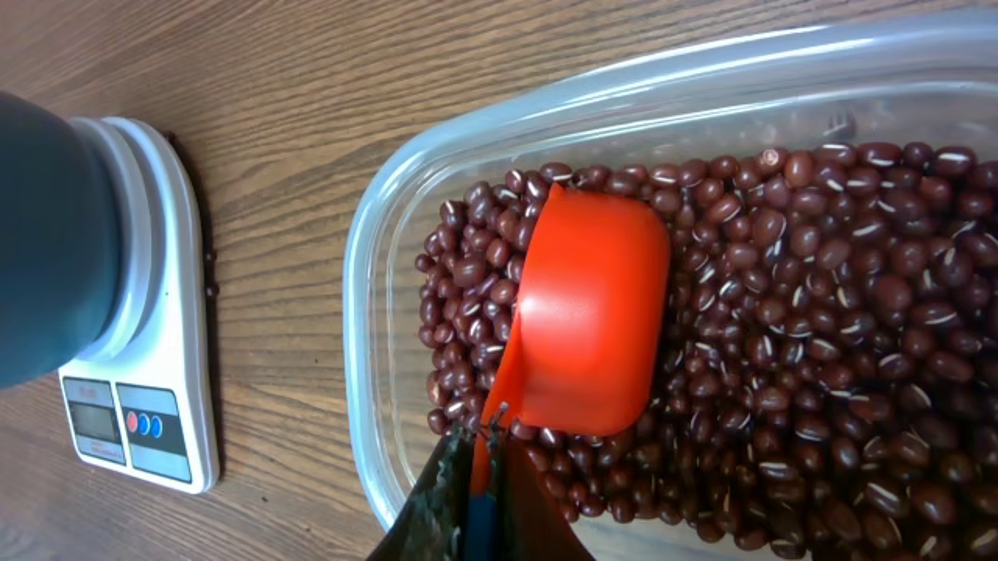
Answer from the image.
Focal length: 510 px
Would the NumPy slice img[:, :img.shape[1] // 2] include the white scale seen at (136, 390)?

Yes

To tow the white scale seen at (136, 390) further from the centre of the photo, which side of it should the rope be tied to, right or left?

Left

